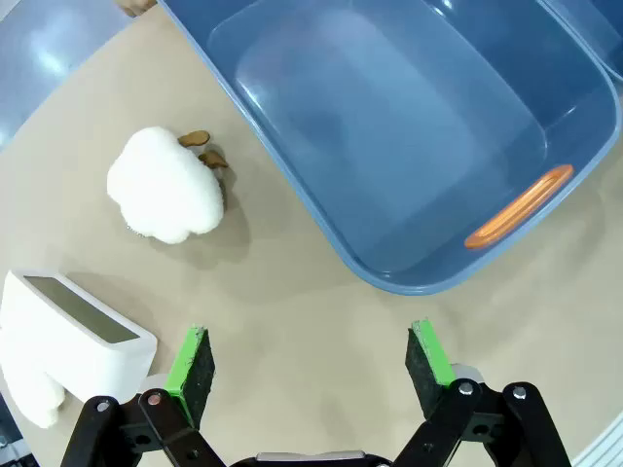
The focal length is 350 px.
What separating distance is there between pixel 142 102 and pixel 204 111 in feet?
0.222

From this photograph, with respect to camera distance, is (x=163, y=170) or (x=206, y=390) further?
(x=163, y=170)

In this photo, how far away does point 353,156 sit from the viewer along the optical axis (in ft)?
0.795

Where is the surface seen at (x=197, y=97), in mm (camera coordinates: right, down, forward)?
(-96, -119, 270)

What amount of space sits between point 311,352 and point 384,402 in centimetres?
6.4

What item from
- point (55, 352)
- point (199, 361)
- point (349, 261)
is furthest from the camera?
point (55, 352)

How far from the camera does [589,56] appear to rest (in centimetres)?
14.5

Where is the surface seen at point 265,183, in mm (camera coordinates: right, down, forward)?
(-34, -41, 255)

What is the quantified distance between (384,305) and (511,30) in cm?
22.1

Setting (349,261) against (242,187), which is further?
(242,187)

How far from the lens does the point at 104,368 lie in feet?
0.603

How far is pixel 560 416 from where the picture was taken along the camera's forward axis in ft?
0.685

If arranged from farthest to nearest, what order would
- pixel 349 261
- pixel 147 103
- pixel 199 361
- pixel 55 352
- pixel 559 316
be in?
pixel 147 103
pixel 559 316
pixel 55 352
pixel 349 261
pixel 199 361

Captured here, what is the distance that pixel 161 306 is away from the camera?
253 millimetres

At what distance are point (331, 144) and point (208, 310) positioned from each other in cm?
15.0

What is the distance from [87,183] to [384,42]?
0.940 feet

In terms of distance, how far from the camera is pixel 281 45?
259 millimetres

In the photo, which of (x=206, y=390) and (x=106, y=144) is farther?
(x=106, y=144)

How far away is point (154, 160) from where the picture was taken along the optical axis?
0.221 m

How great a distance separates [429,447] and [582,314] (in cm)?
23.7

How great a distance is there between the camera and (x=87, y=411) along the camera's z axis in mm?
81

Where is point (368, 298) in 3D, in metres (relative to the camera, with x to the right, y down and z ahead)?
(0.039, 0.041, 0.238)

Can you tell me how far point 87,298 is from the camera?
0.249 m
